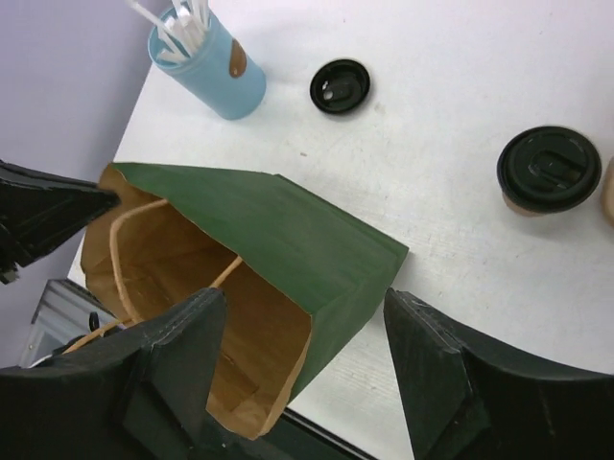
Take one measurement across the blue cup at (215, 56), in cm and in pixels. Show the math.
True size ≈ 9.8 cm
Edge pixels: (185, 87), (233, 39)
Apparent size = √((233 - 185)² + (87 - 39)²) = 68 px
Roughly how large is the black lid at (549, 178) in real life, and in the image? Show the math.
True size ≈ 8.4 cm
Edge pixels: (549, 126), (549, 212)
Apparent size = 212 - 126 = 86 px
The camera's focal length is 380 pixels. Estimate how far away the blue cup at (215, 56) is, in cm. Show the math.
Depth = focal length × true size / apparent size = 380 × 9.8 / 68 = 54.8 cm
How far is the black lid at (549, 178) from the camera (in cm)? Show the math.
Depth = focal length × true size / apparent size = 380 × 8.4 / 86 = 37.1 cm
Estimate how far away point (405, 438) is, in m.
0.453
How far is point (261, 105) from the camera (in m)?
0.626
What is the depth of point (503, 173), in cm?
38.3
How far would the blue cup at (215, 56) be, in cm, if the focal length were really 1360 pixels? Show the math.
Depth = focal length × true size / apparent size = 1360 × 9.8 / 68 = 196.0 cm
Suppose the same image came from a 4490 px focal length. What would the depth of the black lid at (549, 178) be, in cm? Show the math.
Depth = focal length × true size / apparent size = 4490 × 8.4 / 86 = 438.6 cm
